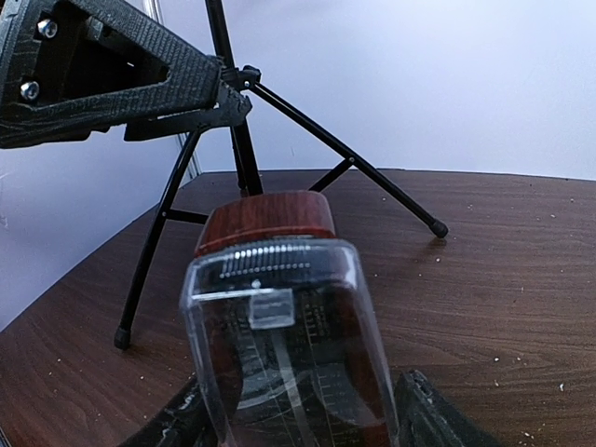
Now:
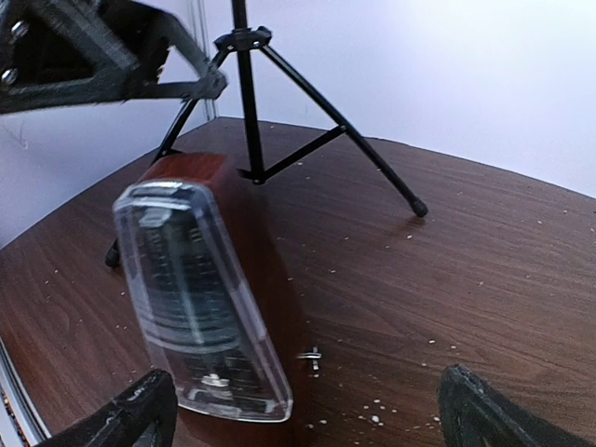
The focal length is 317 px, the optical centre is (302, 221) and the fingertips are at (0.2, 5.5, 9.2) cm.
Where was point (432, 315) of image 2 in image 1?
[487, 332]
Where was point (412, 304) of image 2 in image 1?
[463, 327]
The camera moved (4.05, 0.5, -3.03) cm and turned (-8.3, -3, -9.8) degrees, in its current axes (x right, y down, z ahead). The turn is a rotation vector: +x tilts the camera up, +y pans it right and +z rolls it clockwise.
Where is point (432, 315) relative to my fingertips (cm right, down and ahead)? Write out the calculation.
Match in image 1: (487, 332)
Lens distortion: too large to triangulate
Depth by eye ~ 28.2 cm
Right of the camera ~ 12.7 cm
Down from the camera ~ 9.2 cm
Offset = (right, down, depth) - fingertips = (12.7, 9.2, 28.2) - (0.2, 5.5, 9.2) = (12.5, 3.7, 19.0) cm
Is that point where the fingertips would close? no
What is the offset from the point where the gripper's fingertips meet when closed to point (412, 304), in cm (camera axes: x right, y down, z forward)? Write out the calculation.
Match in image 1: (463, 327)
Lens distortion: too large to triangulate
Depth by eye ~ 29.5 cm
Right of the camera ~ 10.9 cm
Down from the camera ~ 8.3 cm
Offset = (right, down, depth) - fingertips = (10.9, 8.3, 29.5) - (0.2, 5.5, 9.2) = (10.7, 2.8, 20.3) cm
Is that point where the fingertips would close? no
